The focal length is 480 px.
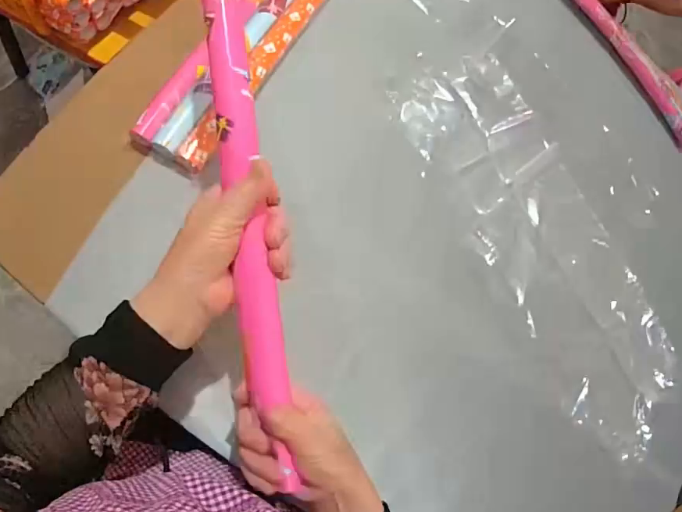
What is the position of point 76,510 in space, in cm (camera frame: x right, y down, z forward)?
(-15.1, 15.2, 22.5)

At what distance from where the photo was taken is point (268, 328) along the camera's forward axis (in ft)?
1.133

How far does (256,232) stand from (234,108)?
0.316 ft

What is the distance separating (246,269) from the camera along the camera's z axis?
1.118ft

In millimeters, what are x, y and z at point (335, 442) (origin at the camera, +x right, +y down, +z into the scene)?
(-1, 146, 361)

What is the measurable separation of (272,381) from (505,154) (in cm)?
41.5

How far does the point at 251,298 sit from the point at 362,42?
0.423 metres

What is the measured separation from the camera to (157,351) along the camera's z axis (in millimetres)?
342

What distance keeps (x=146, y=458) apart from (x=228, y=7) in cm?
44.0

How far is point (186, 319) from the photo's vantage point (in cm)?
33.7

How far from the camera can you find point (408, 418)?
1.566 ft

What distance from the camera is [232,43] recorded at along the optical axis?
1.136ft

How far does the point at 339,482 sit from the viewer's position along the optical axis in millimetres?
352

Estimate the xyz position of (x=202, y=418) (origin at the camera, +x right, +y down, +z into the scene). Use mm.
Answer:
(-133, 159, 439)

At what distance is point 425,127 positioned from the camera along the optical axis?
1.850ft

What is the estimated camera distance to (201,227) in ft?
1.086

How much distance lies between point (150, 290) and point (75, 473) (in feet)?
0.511

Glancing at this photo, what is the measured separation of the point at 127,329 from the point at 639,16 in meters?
2.439
